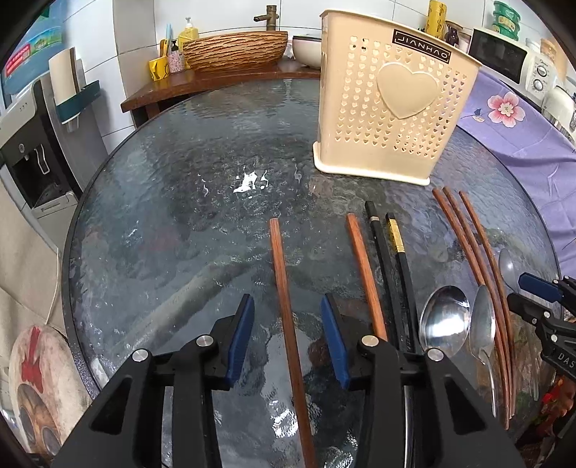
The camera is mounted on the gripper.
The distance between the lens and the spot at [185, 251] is 15.4 cm.
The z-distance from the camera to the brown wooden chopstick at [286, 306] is 12.8 cm.
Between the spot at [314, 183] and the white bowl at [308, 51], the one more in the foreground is the spot at [314, 183].
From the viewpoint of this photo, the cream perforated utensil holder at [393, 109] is 15.3 cm away.
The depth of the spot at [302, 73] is 56.7 cm.
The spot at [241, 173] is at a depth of 21.4 cm.
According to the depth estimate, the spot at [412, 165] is 19.8 cm from the camera.
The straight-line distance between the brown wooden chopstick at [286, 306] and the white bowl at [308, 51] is 78.4 cm.
